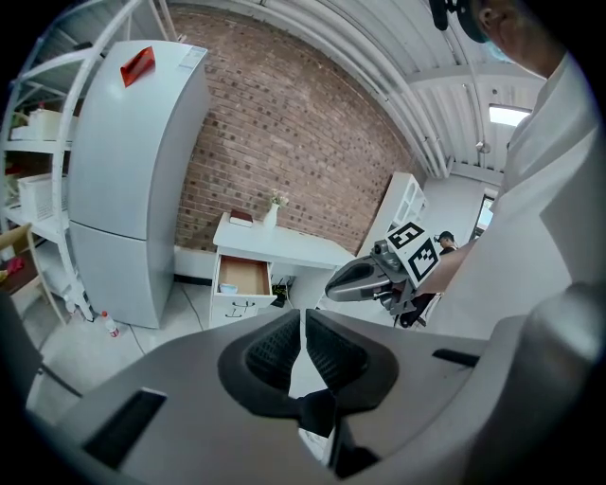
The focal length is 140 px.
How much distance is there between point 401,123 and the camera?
62.44 inches

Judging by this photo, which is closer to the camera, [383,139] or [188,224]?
[188,224]

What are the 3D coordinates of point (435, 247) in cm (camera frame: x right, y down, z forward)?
(20.2, 1.3, 18.1)

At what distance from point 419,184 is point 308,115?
2.823m

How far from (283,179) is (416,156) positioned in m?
2.713

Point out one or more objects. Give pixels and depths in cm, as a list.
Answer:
- drawer (245, 276): 92.2 cm

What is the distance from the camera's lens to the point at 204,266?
4.205ft

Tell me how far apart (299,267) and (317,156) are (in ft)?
4.221

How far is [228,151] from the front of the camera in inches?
40.80

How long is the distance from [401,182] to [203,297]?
115.34 inches

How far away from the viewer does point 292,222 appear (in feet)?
5.248

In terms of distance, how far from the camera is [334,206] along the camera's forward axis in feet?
5.810

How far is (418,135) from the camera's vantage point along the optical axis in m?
1.656

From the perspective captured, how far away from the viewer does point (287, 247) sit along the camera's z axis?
3.536ft

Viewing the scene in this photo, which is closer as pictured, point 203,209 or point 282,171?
point 203,209

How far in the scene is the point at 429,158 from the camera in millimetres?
1992

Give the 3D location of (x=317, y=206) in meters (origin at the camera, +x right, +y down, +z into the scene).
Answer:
(0.128, -0.400, 1.664)

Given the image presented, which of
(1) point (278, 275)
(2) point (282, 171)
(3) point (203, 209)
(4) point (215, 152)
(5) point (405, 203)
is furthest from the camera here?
(5) point (405, 203)
